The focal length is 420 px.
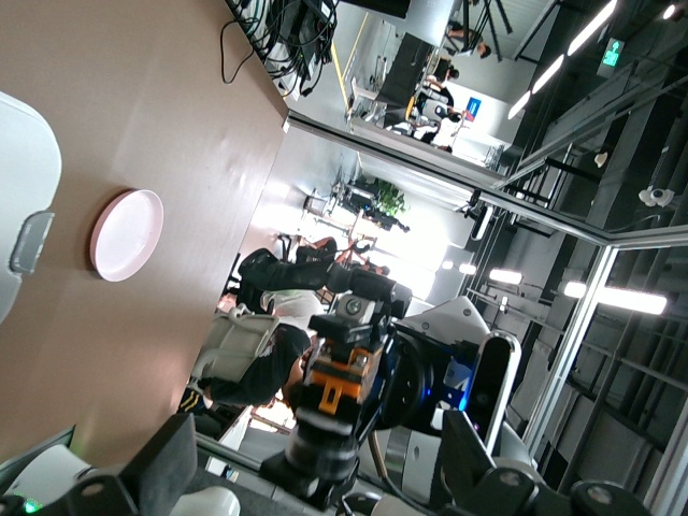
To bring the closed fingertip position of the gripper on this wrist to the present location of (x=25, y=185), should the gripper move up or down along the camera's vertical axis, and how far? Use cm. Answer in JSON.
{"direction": "up", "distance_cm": 13.2}

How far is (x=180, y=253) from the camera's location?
107.4 cm

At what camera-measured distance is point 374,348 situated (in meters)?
0.276

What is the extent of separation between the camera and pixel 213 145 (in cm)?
102.6

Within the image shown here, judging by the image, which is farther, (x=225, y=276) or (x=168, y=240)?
(x=225, y=276)

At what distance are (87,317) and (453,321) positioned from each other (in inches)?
29.51

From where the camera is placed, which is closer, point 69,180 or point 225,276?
point 69,180

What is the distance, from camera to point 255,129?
1.231 m

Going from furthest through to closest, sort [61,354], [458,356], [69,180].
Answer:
[61,354], [69,180], [458,356]

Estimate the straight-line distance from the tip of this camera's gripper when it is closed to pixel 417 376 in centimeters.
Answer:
15.1

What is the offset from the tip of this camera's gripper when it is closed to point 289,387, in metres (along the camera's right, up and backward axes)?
(-0.028, -0.022, -0.114)

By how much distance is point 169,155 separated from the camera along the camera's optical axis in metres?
0.855

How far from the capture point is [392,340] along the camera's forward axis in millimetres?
308

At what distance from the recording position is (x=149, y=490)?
0.377 feet

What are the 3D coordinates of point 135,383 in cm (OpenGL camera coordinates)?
(-57.1, -32.6, -111.5)

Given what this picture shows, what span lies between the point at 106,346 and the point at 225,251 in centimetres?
54.0

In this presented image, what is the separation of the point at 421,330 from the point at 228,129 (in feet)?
2.987

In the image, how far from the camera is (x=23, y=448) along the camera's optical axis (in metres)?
0.765

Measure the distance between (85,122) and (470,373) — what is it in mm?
639

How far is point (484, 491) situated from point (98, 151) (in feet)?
2.442

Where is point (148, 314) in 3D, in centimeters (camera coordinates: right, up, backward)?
(-49.8, -13.1, -103.8)

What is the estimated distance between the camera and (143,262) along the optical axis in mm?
885

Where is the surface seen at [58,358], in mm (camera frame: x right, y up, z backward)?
(-533, -178, -761)

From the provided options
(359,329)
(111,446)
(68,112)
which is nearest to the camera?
(359,329)

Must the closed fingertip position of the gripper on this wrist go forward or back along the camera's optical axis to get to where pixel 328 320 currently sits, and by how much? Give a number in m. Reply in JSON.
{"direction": "forward", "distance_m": 0.113}

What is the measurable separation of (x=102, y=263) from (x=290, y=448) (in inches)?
26.23

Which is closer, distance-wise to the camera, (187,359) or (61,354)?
(61,354)
